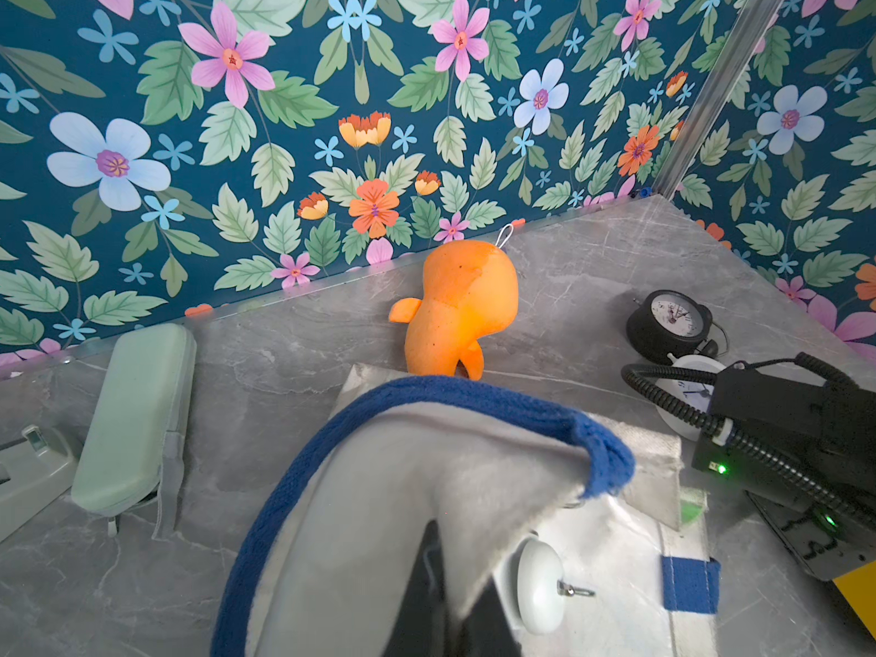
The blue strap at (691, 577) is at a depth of thirty-two centimetres.
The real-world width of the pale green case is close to nine centimetres.
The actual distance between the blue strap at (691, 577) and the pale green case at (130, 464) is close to fifty centimetres.
